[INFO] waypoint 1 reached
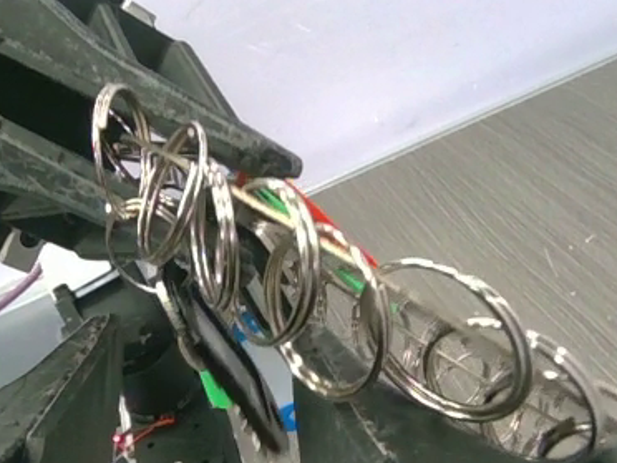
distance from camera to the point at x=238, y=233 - 102 millimeters.
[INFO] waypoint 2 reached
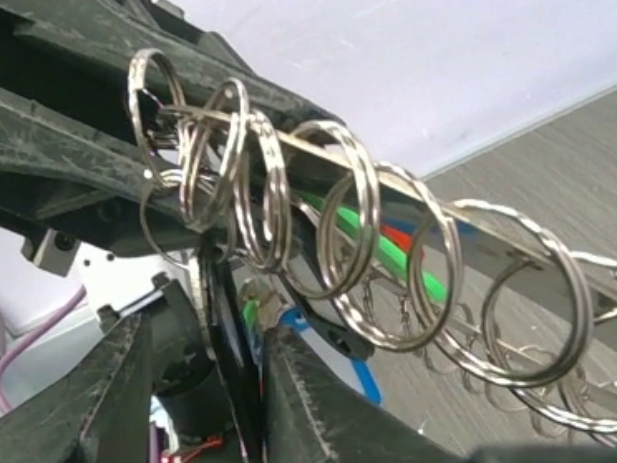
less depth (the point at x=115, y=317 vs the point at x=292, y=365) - The point at x=292, y=365.
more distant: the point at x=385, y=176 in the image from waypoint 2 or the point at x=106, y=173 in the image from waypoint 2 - The point at x=106, y=173 in the image from waypoint 2.
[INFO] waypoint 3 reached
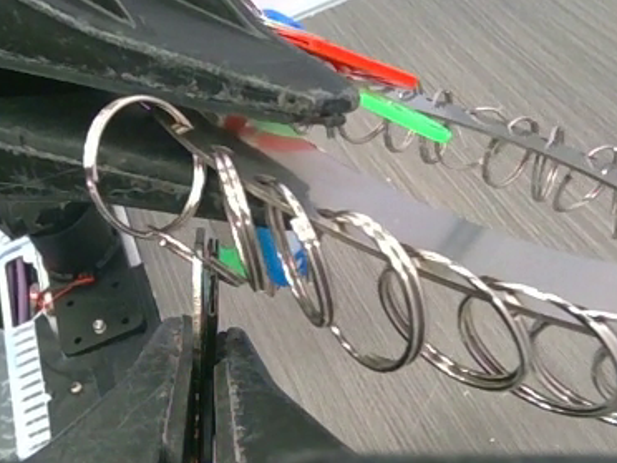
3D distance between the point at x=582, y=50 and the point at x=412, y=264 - 651 millimeters.
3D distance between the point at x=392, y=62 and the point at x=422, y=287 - 652 millimeters.
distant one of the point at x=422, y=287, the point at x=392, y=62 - The point at x=392, y=62.
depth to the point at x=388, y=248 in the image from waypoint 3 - 90 millimeters.
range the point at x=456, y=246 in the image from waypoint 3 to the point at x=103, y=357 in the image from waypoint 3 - 479 millimeters.
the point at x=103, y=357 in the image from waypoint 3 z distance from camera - 530 millimeters.
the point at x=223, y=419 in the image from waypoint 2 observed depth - 572 millimeters.
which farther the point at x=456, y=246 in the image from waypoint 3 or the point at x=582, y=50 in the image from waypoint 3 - The point at x=582, y=50 in the image from waypoint 3.
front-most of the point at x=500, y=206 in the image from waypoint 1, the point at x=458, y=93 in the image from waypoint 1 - The point at x=500, y=206 in the image from waypoint 1.
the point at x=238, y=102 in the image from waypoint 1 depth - 815 millimeters.
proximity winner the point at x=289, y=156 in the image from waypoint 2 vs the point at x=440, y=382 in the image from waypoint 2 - The point at x=289, y=156 in the image from waypoint 2.
